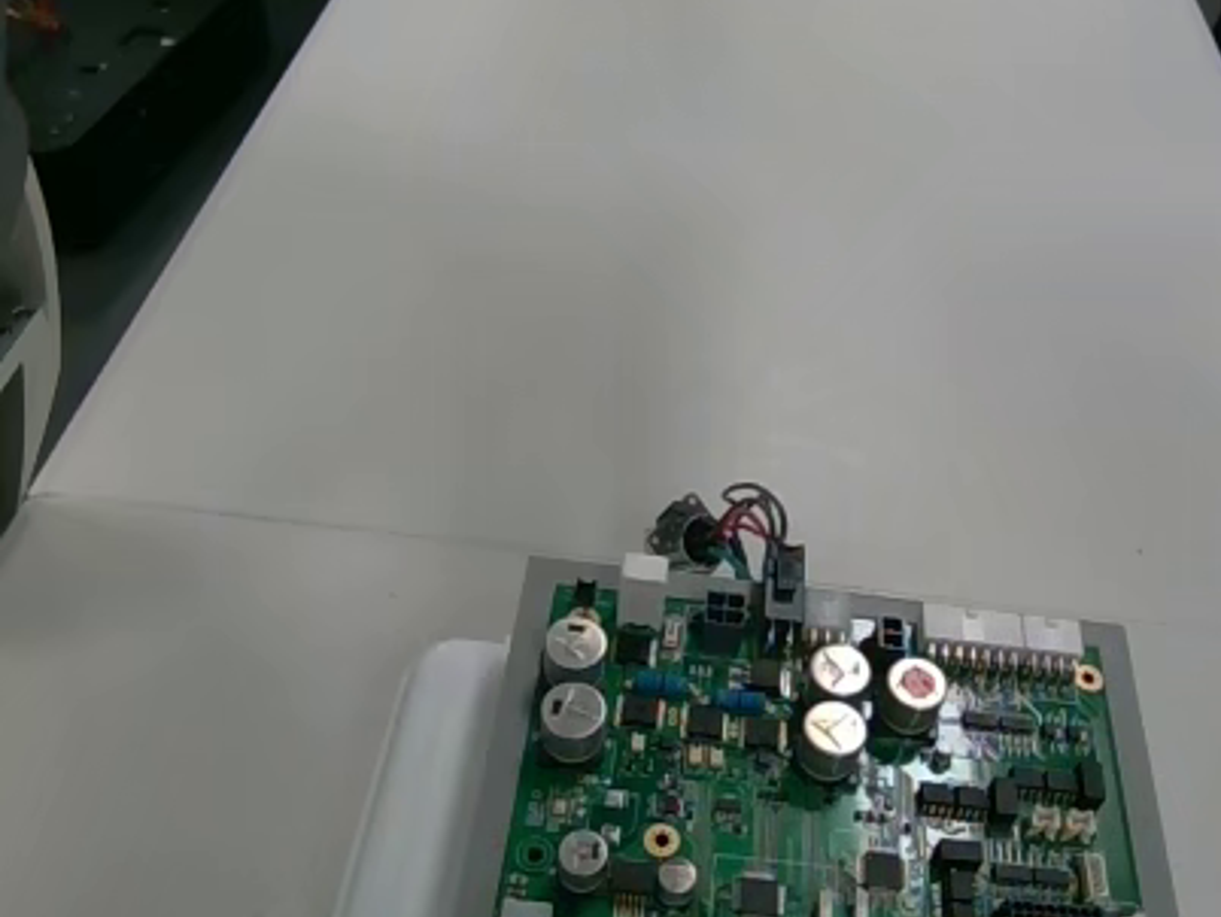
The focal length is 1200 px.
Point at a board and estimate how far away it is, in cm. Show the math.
Pixel: (973, 906)
Edge pixels: (511, 813), (1137, 876)
Size in pixels = √((1137 − 511)² + (876 − 813)²) = 629 px
Real size ≈ 17.0 cm
Distance from the camera = focal length × real size ÷ size in pixels = 1200 × 17.0 ÷ 629 = 32.4 cm
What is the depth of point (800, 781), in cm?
33.3
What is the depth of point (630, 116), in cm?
83.7
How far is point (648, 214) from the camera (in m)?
0.763
